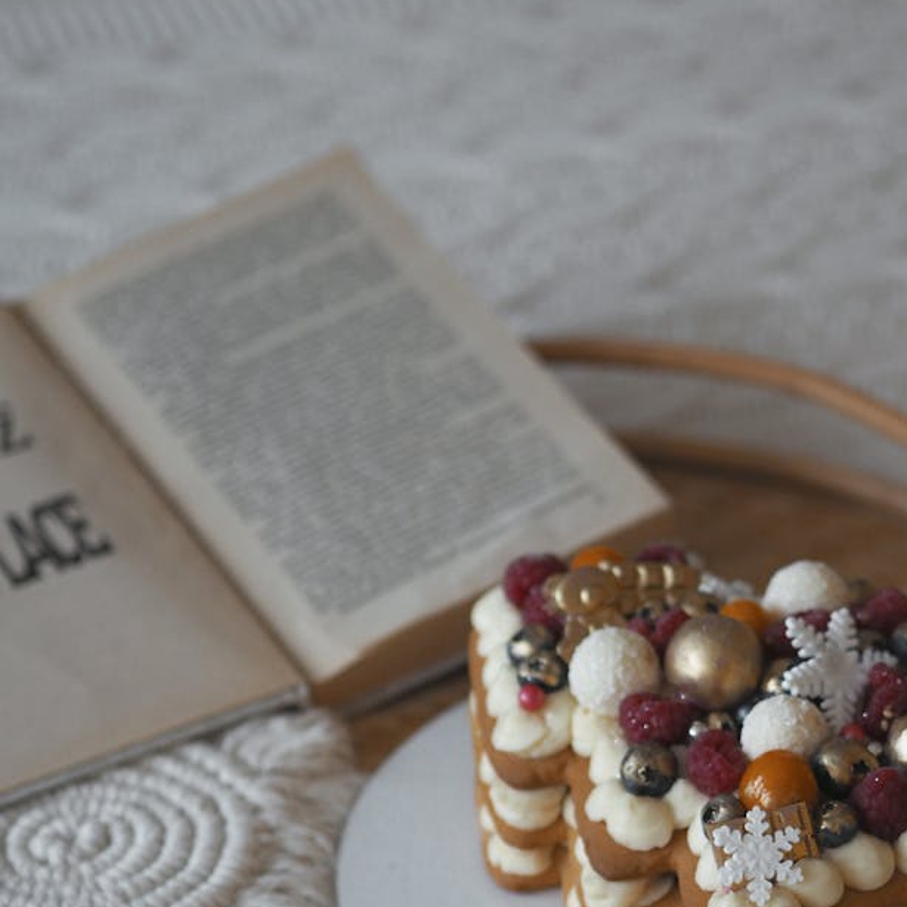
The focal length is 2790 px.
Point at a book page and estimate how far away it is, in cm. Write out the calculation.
Pixel: (336, 411)
Opposite edges: (101, 265), (562, 548)
Size in the image = sqrt((562 - 101)^2 + (548 - 265)^2) = 541 px
Physical size: about 19.1 cm
Depth = focal length * physical size / size in the image = 2790 * 19.1 / 541 = 98.5 cm
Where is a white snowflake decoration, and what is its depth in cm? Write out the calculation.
Pixel: (830, 665)
Opposite edges: (832, 612), (847, 723)
Size in the image = sqrt((847 - 832)^2 + (723 - 612)^2) = 112 px
Physical size: about 3.1 cm
Depth = focal length * physical size / size in the image = 2790 * 3.1 / 112 = 77.2 cm
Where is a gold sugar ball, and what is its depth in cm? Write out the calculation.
Pixel: (714, 661)
Opposite edges: (665, 656), (761, 665)
Size in the image = sqrt((761 - 665)^2 + (665 - 656)^2) = 96 px
Physical size: about 2.7 cm
Depth = focal length * physical size / size in the image = 2790 * 2.7 / 96 = 78.5 cm
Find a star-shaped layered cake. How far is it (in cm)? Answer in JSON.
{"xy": [780, 789], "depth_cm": 74.3}
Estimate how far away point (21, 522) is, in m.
0.939
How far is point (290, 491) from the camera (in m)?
0.958
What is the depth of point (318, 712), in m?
0.907
